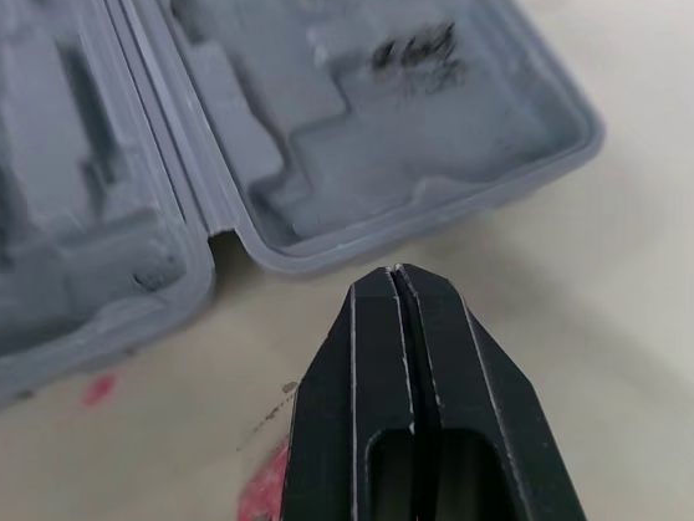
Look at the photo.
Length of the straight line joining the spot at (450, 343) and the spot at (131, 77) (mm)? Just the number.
135
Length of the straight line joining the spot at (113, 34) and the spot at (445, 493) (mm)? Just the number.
165
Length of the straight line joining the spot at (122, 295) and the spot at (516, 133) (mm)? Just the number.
132
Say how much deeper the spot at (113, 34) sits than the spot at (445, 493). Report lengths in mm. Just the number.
96
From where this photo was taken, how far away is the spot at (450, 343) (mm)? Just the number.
67
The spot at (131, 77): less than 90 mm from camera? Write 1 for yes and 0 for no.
0
